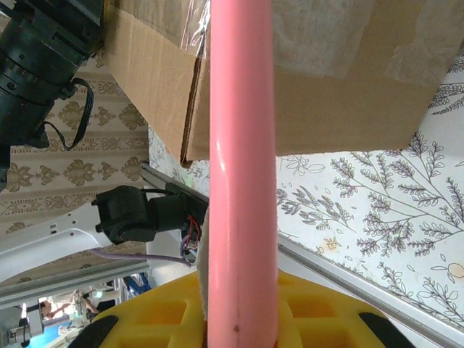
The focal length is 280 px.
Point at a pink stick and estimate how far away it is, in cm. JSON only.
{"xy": [242, 304], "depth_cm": 5.3}
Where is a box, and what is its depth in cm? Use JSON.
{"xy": [363, 64], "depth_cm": 13.2}
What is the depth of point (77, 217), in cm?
42.3
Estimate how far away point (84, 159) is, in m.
0.71
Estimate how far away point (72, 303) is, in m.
1.11
